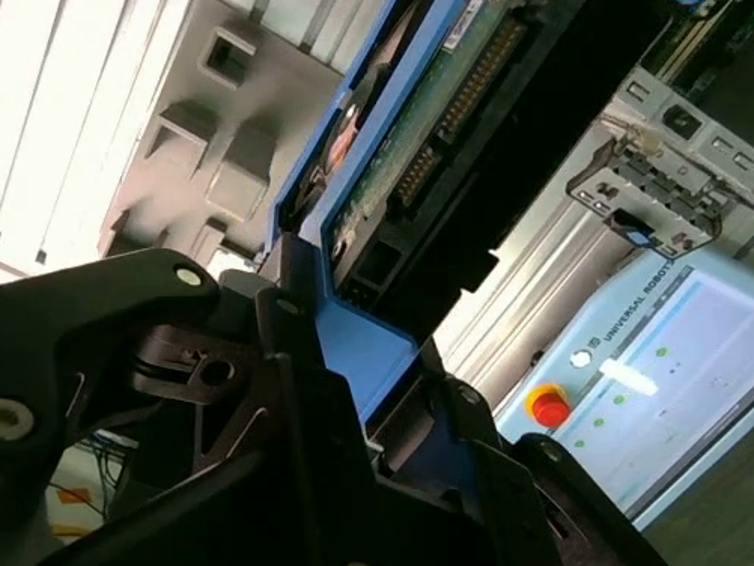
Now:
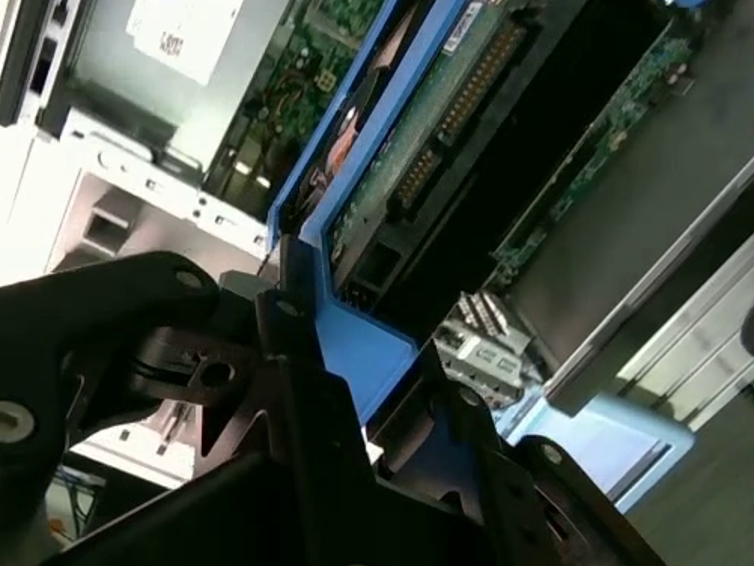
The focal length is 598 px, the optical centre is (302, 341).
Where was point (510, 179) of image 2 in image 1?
moved
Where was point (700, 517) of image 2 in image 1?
[744, 489]
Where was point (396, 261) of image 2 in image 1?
moved
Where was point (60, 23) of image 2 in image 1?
out of view
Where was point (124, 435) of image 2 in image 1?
hidden
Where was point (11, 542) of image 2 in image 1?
on the gripper
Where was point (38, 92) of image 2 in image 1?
out of view
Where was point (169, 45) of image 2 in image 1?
out of view
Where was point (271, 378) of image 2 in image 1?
on the gripper
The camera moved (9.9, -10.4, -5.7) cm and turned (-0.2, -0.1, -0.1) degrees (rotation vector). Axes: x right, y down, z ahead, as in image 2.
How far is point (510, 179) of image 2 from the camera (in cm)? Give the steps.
Same point in image 1: it moved, so can't triangulate
Estimated depth ≈ 12.2 cm
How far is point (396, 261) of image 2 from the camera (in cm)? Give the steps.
Same point in image 1: it moved, so can't triangulate
Estimated depth ≈ 13.2 cm
